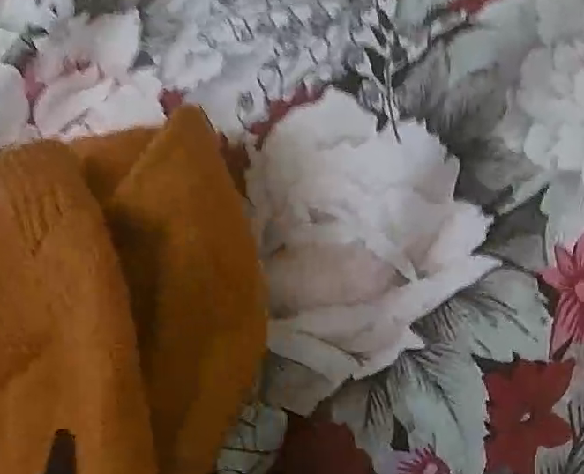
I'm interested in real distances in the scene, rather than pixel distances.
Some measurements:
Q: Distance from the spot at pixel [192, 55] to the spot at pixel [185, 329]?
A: 0.096 metres
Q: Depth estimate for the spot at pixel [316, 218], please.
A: 0.128 metres
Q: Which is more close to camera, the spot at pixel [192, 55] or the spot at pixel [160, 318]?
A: the spot at pixel [160, 318]
